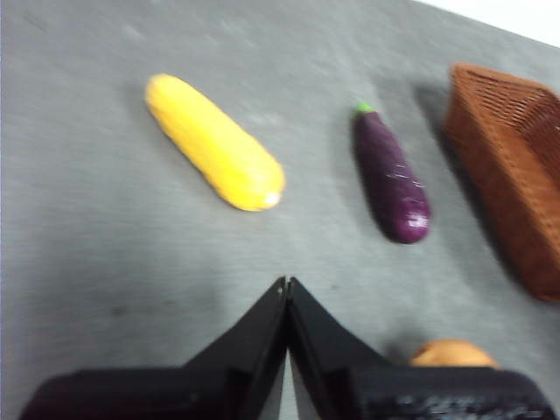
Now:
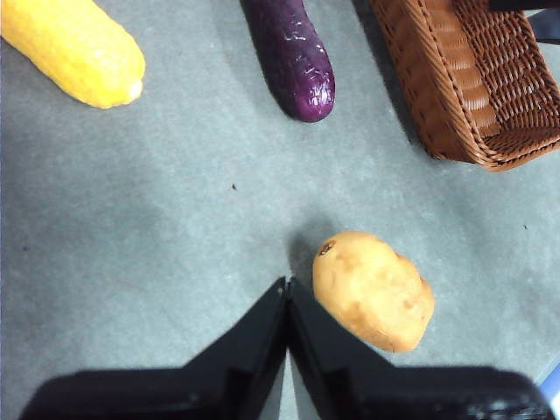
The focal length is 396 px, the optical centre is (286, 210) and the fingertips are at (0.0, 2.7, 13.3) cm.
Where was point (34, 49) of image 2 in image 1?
[208, 164]
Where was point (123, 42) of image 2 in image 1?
[270, 164]
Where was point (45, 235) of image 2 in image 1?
[186, 296]
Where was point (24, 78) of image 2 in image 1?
[195, 186]
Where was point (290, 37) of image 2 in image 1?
[391, 174]
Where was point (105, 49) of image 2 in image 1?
[257, 167]
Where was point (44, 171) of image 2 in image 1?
[196, 249]
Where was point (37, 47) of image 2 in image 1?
[210, 163]
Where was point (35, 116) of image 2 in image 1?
[196, 211]
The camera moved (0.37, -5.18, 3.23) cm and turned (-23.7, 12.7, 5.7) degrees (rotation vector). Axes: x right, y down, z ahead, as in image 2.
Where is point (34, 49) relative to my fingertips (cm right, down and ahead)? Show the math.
In image 1: (208, 164)
Lens distortion: small
With the camera's turn undone = (208, 164) rotated by (23.7, -12.7, -5.7) degrees = (75, -18)
Disparity in y = -18 - 49 = -67 px
Pixels from centre = -18 - 210 = -228 px
Depth = (focal length * move down - pixels from centre * move ahead) / disparity = (396 * (-5.18) - (-228) * 3.23) / (-67) = (-2051.28 - (-736.44)) / (-67) = -1314.84 / (-67) = 19.6 cm
Right of the camera = (x - centre x) * depth / focal length = (34 - 286) * 19.6 / 396 = -12.5 cm
Down from the camera = (y - centre y) * depth / focal length = (49 - 210) * 19.6 / 396 = -8.0 cm
Offset = (right, down, depth) - fingertips = (-12.5, -8.0, 19.6) - (0.0, 2.7, 13.3) = (-12.5, -10.7, 6.3) cm
Between the fingers? no
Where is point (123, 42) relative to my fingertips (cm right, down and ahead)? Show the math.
In image 1: (270, 164)
Lens distortion: small
With the camera's turn undone = (270, 164) rotated by (23.7, -12.7, -5.7) degrees = (154, -21)
Disparity in y = -21 - 42 = -63 px
Pixels from centre = -21 - 210 = -231 px
Depth = (focal length * move down - pixels from centre * move ahead) / disparity = (396 * (-5.18) - (-231) * 3.23) / (-63) = (-2051.28 - (-746.13)) / (-63) = -1305.15 / (-63) = 20.7 cm
Right of the camera = (x - centre x) * depth / focal length = (123 - 286) * 20.7 / 396 = -8.5 cm
Down from the camera = (y - centre y) * depth / focal length = (42 - 210) * 20.7 / 396 = -8.8 cm
Offset = (right, down, depth) - fingertips = (-8.5, -8.8, 20.7) - (0.0, 2.7, 13.3) = (-8.5, -11.5, 7.4) cm
Between the fingers? no
